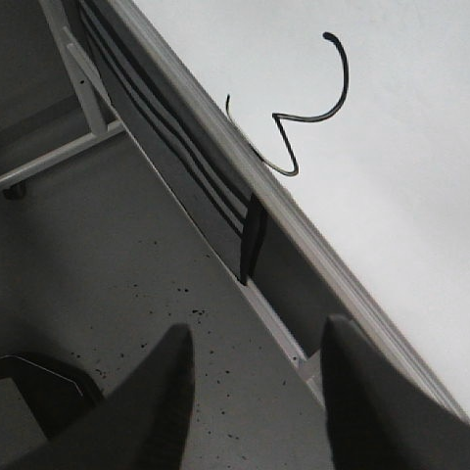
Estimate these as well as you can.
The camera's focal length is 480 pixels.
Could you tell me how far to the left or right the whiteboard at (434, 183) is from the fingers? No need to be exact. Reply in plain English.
Measured left/right from the fingertips, the whiteboard at (434, 183) sits 10 cm right.
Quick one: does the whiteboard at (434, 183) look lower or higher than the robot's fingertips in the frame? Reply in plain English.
In the frame, the whiteboard at (434, 183) appears higher than the robot's fingertips.
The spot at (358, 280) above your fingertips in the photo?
Yes.
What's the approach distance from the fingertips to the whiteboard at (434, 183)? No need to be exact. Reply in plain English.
Along the gripper's pointing direction, the whiteboard at (434, 183) lies ahead of the fingertips by 15 cm.
